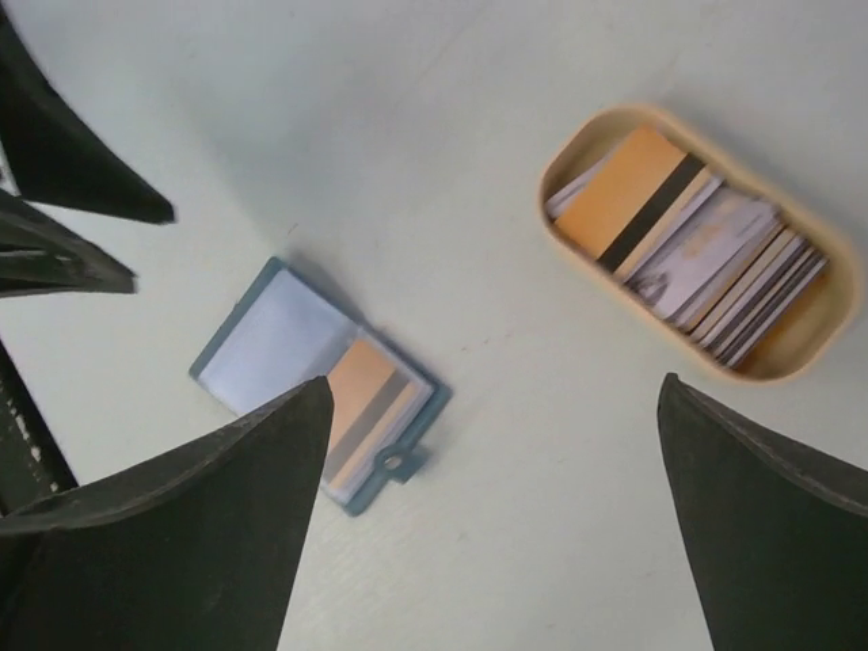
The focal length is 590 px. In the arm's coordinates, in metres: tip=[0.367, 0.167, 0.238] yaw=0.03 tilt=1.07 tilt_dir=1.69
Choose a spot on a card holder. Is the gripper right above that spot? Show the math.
Card holder: at (818, 315)
Going straight down, the gripper lands at: (550, 412)
Gap right in the picture ≈ 0.160 m
Gap up in the picture ≈ 0.056 m
Picture right, in the arm's axes = (cos(yaw), sin(yaw)) = (cos(0.03), sin(0.03)) = (1.000, 0.030)
Picture up, in the arm's axes = (-sin(yaw), cos(yaw)) = (-0.030, 1.000)
Move = gap right × picture right + gap up × picture up = 0.160 × (1.000, 0.030) + 0.056 × (-0.030, 1.000) = (0.158, 0.061) m
New position = tip + move = (0.367, 0.167) + (0.158, 0.061) = (0.525, 0.228) m
Distance to move = √(0.158² + 0.061²) = 0.169 m
Lined up (within 0.02 m)? 0.169 ≥ 0.02, so no
